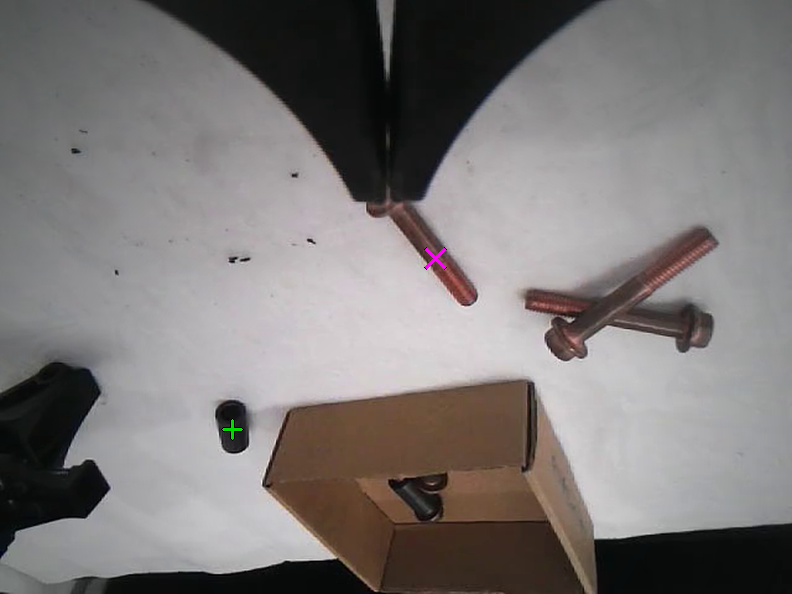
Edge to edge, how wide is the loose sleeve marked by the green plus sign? 1.8cm
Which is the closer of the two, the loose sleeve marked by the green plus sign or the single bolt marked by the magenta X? The single bolt
